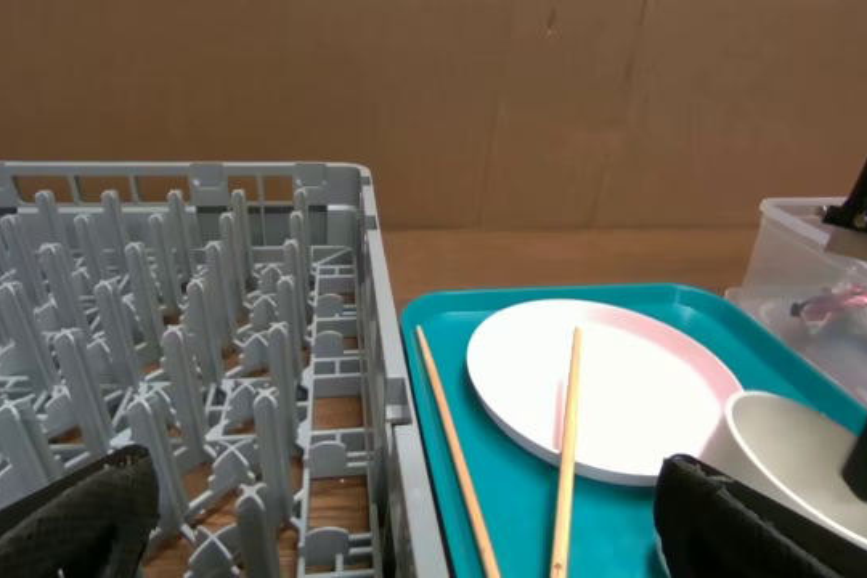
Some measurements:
1. Could you tell me how far to the left or right the white plate at pixel (659, 386) is from the fingers, in m? Use signs: + is right.
+0.178
2. Could you tell me how far to the left or right the chopstick at pixel (484, 545) is from the fingers, in m? Positive means right.
+0.038
3. Along the gripper's forward direction, how far do the fingertips have left to the white plate at pixel (659, 386), in m?
0.233
4. What's the distance from my viewpoint to the chopstick at pixel (484, 545), in m?
0.260
